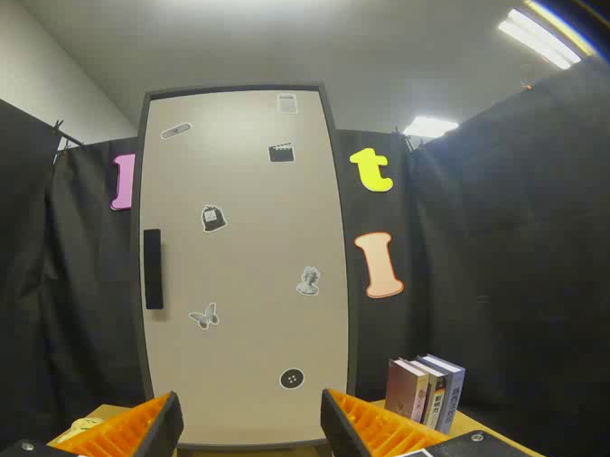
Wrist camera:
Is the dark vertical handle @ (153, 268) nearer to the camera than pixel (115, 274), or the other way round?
dark vertical handle @ (153, 268)
